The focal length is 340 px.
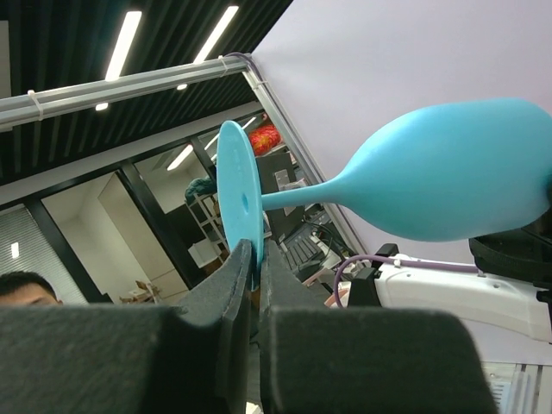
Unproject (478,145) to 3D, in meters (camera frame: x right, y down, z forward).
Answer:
(0.088, -0.026, 0.143)

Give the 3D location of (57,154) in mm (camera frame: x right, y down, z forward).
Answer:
(-2252, -522, 3462)

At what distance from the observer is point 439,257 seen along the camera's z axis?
73.8cm

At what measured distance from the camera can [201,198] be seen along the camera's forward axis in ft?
15.141

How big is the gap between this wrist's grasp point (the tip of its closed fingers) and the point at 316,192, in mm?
37

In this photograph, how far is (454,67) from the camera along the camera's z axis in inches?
22.32

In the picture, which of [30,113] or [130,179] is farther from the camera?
[130,179]

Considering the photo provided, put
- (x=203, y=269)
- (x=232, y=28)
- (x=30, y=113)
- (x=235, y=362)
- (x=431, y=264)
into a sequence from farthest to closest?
(x=203, y=269) > (x=232, y=28) > (x=30, y=113) > (x=431, y=264) > (x=235, y=362)

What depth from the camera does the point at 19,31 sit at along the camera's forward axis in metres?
1.900

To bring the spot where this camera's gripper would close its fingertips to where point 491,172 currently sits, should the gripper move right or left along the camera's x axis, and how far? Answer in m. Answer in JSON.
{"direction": "right", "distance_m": 0.100}

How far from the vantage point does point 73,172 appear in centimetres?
374.4

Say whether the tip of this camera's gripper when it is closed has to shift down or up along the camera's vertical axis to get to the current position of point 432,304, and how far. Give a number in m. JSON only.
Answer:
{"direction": "down", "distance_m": 0.096}

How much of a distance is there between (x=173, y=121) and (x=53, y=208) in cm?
175.7

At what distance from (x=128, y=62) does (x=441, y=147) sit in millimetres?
3039

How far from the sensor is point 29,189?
345.5 cm

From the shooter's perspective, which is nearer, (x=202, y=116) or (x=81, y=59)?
(x=81, y=59)

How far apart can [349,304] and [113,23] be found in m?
2.517

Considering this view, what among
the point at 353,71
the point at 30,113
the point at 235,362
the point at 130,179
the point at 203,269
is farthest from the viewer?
the point at 203,269

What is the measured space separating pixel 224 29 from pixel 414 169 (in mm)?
3400

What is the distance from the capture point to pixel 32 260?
3.413 meters

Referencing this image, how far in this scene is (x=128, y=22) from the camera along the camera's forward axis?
219.0cm

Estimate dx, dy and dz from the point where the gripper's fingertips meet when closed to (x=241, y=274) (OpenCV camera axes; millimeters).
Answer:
(-3, 2, -47)

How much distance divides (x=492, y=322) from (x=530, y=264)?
8.5 centimetres

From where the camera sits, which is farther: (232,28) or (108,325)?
(232,28)

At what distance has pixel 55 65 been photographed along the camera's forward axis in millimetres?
2268

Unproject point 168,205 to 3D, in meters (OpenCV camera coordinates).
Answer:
(-1.370, 0.010, 4.380)

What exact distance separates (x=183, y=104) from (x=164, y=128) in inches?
20.54
